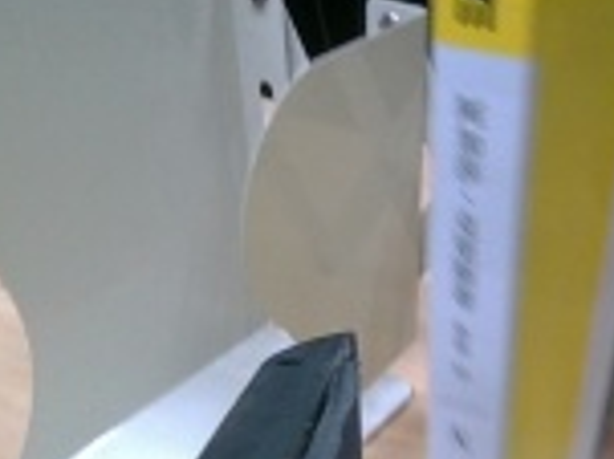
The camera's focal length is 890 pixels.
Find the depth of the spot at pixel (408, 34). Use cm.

30.2cm or so.

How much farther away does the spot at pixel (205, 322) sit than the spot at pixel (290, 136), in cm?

The spot at pixel (205, 322) sits 10.3cm further back.

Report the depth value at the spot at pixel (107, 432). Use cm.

About 35.5cm from the camera.

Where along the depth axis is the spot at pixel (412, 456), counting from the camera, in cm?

Roughly 33.0cm.

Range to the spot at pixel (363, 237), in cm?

Close to 31.9cm.

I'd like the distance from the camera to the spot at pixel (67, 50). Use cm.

It's 30.3cm away.

